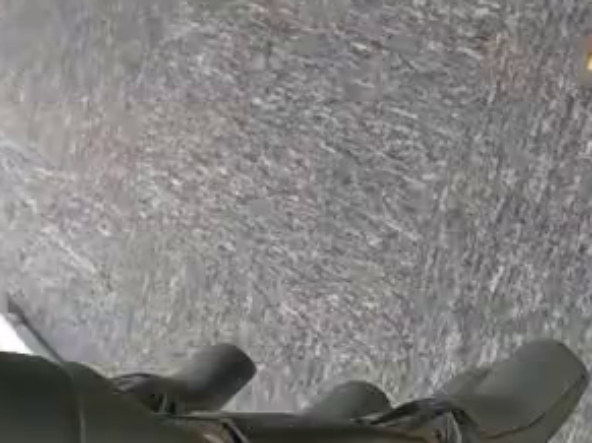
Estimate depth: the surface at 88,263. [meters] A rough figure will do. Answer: 0.92 meters.
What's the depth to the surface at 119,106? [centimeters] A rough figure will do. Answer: 88 centimeters.
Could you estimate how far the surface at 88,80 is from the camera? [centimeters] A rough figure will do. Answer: 92 centimeters.
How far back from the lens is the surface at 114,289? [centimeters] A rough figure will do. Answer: 88 centimeters.
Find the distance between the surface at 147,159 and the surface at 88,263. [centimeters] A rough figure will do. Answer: 15 centimeters.
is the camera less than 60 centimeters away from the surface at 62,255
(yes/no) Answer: No.
